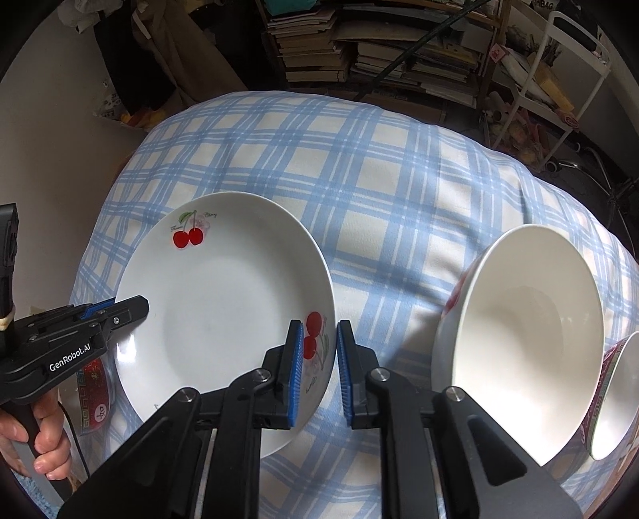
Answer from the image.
Input: Checking: how far is pixel (239, 124) from my camera right now, in cm? Just the number.
Output: 22
Input: How far from the camera would you say pixel (324, 277) is, in cm? Just the number.
Output: 13
Input: I'd like to know how much farther pixel (288, 82) is than pixel (367, 425) from where the camera is. Use cm. Just the number.
Output: 63
Input: What distance is pixel (196, 429) from the camera at, in cm? Just the number.
Output: 6
Input: Is pixel (379, 416) farther from the camera than pixel (251, 331), or is it the other way around?
Output: pixel (251, 331)
